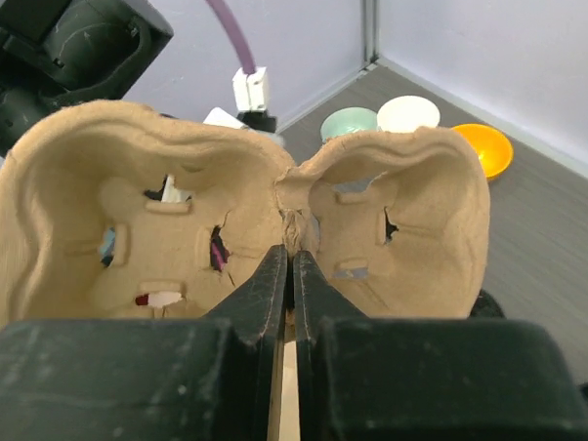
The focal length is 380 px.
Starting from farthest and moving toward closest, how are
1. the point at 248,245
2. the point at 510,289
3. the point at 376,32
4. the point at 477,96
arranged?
the point at 376,32 → the point at 477,96 → the point at 510,289 → the point at 248,245

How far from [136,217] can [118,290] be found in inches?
1.32

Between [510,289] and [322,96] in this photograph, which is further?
[322,96]

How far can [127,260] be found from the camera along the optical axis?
17.2 centimetres

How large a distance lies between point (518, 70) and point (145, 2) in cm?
63.0

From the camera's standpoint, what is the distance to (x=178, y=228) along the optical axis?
0.571 ft

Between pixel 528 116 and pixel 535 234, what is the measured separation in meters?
0.230

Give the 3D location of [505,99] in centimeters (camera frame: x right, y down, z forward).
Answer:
(37.8, -21.7, 67.3)

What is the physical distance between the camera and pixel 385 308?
6.97 inches

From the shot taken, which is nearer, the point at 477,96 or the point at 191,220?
the point at 191,220

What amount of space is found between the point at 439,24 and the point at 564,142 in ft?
0.990

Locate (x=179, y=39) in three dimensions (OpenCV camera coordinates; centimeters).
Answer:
(-18.0, -28.4, 59.3)

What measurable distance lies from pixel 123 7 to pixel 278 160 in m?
0.113

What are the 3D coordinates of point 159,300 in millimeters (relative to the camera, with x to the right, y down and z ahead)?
(-61, 36, 174)

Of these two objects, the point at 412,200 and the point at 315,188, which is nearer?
the point at 315,188

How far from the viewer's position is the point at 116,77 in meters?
0.198

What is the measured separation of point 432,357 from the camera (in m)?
0.033

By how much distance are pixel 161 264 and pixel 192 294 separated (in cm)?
1.9

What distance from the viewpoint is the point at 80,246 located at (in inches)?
6.20

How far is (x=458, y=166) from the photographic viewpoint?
0.163 metres

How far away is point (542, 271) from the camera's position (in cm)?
52.9

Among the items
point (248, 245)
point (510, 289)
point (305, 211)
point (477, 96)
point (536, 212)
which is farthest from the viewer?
point (477, 96)

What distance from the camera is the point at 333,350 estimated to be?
39mm
